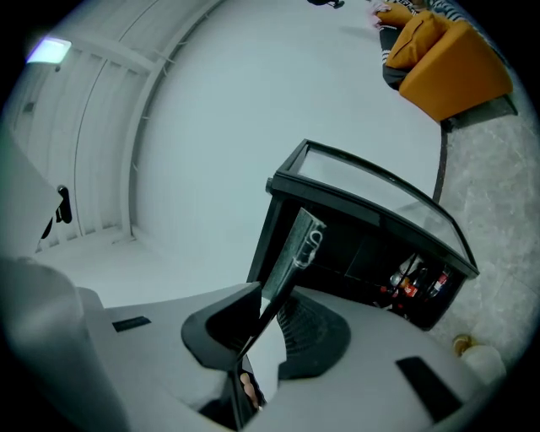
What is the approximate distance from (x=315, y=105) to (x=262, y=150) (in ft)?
1.387

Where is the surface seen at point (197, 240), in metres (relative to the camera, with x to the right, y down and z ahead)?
(-0.579, 0.187, 0.923)

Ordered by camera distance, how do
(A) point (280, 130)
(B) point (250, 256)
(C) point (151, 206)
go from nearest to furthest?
(A) point (280, 130)
(B) point (250, 256)
(C) point (151, 206)

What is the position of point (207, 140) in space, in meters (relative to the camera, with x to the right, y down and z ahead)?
(-0.447, -0.541, 0.775)

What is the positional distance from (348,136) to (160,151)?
4.938 ft

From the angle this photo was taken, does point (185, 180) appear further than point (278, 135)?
Yes

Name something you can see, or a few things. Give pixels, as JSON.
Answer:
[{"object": "shelf", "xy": [291, 253]}, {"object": "fridge", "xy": [371, 228]}]

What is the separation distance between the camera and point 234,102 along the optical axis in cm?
68.8

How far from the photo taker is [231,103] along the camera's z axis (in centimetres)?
69.3

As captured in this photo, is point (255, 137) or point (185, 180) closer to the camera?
point (255, 137)

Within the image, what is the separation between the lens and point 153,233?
1.070m

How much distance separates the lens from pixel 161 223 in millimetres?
1009

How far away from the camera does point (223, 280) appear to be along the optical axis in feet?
3.033

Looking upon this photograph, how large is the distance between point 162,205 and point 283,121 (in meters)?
1.216

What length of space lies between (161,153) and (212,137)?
61.3 cm

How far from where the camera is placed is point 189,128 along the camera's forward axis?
31.25 inches

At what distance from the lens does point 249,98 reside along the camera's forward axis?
66.3 cm

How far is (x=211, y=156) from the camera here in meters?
0.787
